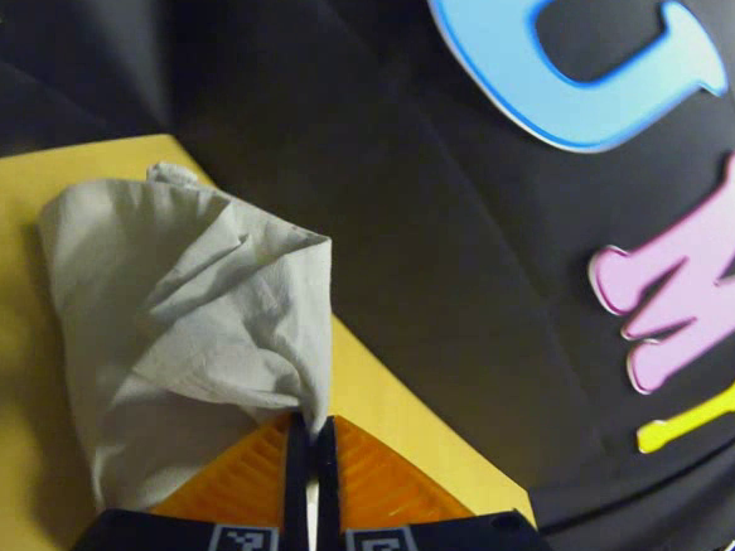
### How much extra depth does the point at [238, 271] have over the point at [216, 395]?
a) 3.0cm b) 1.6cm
a

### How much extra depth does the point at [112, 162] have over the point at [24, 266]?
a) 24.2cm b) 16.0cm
b

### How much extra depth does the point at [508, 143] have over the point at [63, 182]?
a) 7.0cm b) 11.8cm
b

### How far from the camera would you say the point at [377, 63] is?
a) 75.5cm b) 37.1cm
b

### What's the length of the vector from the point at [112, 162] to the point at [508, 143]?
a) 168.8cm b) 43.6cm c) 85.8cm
b

